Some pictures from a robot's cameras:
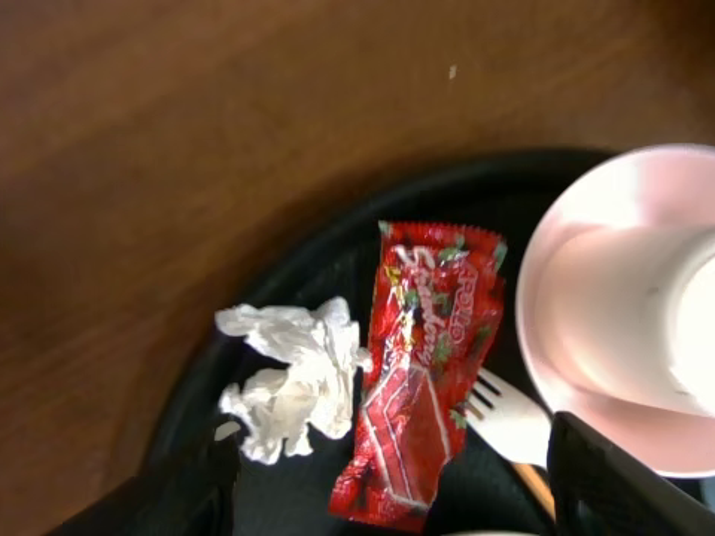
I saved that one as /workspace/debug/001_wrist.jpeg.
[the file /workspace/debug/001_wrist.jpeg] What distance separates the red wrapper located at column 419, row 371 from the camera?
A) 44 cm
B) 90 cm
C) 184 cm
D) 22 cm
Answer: D) 22 cm
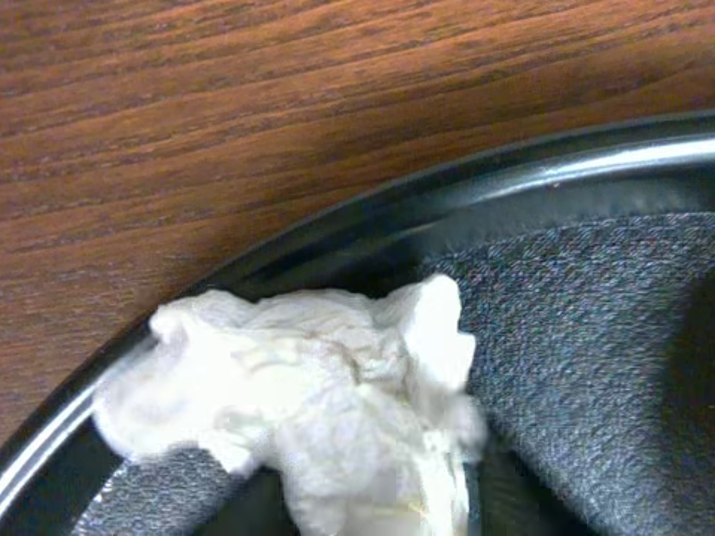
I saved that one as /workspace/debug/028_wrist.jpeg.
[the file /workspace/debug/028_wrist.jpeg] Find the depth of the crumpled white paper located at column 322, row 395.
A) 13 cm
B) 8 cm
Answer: B) 8 cm
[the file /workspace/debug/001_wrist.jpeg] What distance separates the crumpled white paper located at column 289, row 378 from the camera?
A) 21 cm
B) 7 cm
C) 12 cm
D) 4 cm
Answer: A) 21 cm
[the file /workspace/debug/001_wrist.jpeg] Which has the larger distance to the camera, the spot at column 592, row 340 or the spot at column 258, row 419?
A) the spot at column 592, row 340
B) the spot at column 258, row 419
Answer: B) the spot at column 258, row 419
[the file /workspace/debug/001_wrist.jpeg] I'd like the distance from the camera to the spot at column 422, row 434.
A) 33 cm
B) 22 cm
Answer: B) 22 cm
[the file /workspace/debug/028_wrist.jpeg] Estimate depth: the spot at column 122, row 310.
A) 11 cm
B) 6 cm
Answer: A) 11 cm
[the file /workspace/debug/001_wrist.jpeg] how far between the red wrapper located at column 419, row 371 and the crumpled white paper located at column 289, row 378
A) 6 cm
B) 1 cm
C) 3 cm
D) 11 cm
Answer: A) 6 cm
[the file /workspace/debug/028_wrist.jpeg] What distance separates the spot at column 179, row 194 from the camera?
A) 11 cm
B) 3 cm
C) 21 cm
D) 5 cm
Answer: A) 11 cm
